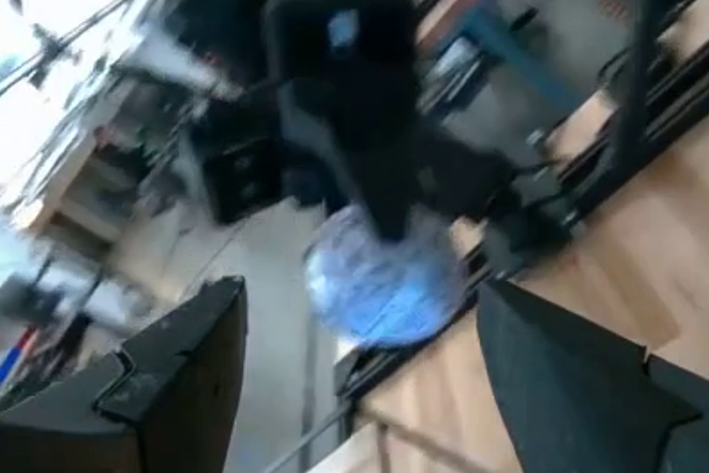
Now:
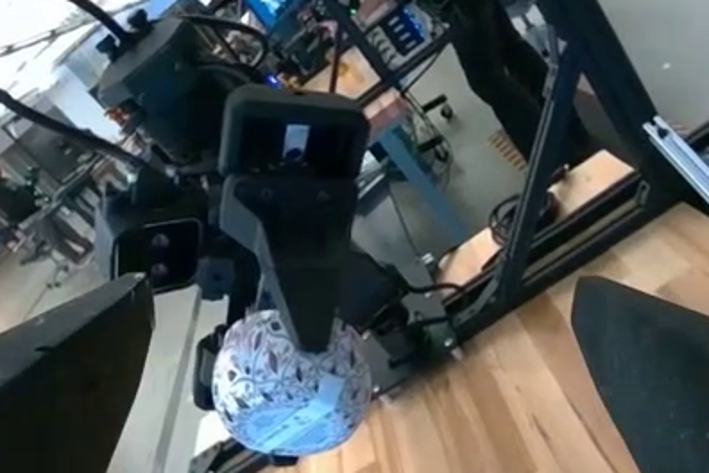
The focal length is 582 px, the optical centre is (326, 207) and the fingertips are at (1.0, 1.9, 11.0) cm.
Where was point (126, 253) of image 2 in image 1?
[219, 178]
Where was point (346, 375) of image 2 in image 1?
[430, 259]
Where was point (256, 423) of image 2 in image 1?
[355, 316]
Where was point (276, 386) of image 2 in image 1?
[364, 278]
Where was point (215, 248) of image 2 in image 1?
[294, 160]
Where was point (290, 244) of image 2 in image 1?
[357, 139]
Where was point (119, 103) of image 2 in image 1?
[180, 33]
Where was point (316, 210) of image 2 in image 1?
[377, 100]
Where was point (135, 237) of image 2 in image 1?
[218, 164]
